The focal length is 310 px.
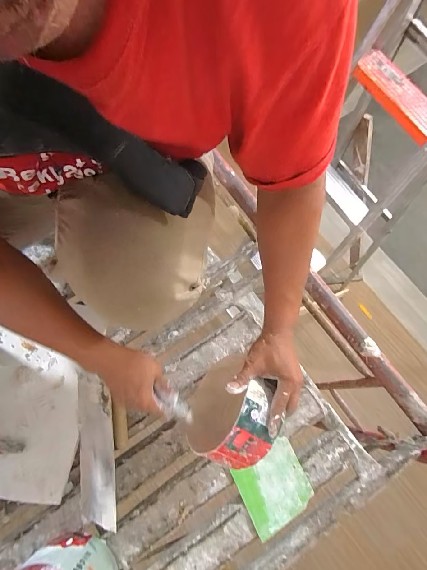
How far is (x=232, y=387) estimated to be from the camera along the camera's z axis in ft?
1.40

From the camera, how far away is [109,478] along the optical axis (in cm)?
48.3

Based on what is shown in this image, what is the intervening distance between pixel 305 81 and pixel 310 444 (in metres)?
0.57

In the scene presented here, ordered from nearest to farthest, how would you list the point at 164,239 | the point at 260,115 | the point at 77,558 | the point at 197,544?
the point at 260,115, the point at 164,239, the point at 77,558, the point at 197,544

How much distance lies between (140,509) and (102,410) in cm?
20.4

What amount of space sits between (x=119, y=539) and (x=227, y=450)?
1.004ft

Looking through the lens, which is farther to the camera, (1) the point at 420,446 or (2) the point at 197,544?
(1) the point at 420,446

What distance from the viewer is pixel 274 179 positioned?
0.35 meters

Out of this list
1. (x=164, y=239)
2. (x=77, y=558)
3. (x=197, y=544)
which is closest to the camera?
(x=164, y=239)

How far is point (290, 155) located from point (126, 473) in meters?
0.58

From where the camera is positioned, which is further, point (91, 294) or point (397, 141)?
point (397, 141)

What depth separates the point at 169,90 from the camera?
0.23 m

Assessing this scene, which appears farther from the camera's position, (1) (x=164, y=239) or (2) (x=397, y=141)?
(2) (x=397, y=141)

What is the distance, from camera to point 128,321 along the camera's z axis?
12.02 inches

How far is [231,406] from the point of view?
1.728 ft

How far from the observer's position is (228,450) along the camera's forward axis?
0.42 m

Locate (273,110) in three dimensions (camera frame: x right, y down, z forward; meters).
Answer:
(0.047, -0.135, 0.263)

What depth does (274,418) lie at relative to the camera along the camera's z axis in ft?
1.42

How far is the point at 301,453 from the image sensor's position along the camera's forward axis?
22.18 inches

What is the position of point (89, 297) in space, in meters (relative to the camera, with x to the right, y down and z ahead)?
(-0.116, 0.013, 0.282)

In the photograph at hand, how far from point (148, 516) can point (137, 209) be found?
0.55 metres

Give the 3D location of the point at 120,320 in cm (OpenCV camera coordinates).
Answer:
(-9.5, 3.7, 30.3)

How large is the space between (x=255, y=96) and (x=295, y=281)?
0.860ft
